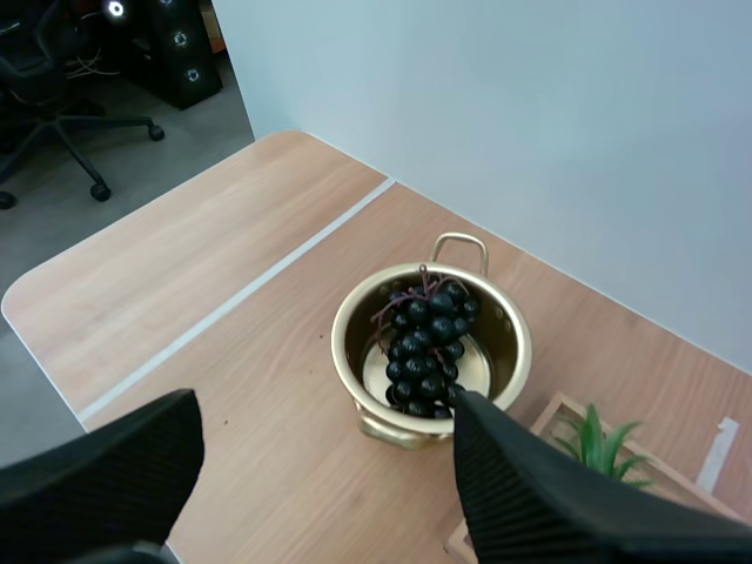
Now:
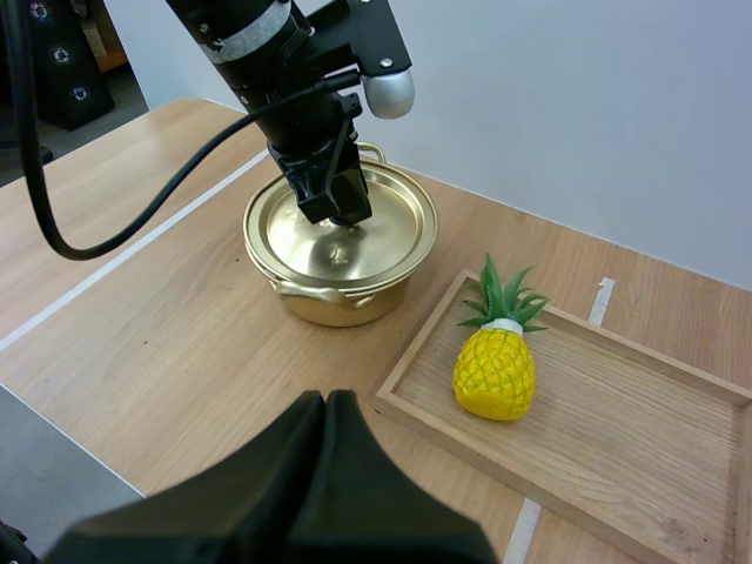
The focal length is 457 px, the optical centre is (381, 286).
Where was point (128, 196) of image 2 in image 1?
[224, 245]
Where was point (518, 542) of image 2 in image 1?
out of view
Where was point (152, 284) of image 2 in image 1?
[237, 354]
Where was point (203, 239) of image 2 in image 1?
[290, 305]
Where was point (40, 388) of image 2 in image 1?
hidden
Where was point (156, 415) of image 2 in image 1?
[229, 510]
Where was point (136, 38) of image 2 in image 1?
[247, 66]
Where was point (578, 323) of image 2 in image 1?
[683, 485]
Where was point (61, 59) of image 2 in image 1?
[180, 42]
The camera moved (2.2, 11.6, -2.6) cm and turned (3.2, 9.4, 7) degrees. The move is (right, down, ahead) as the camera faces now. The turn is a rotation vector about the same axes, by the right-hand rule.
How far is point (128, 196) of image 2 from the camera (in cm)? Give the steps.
Match in image 1: (224, 245)
Lens distortion: small
Corrected for the turn = (224, 245) rotated by (-3.2, -9.4, -7) degrees = (132, 294)
Parallax in y = 294 - 196 = 98 px
Pixels from centre = 294 - 286 = 8 px
Depth = (focal length * move down - pixels from centre * move ahead) / parallax = (457 * 11.6 - 8 * (-2.6)) / 98 = (5301.2 - (-20.8)) / 98 = 5322 / 98 = 54.3 cm
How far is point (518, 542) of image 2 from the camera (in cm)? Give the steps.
Match in image 1: out of view, so can't triangulate
Estimated depth: about 30.0 cm
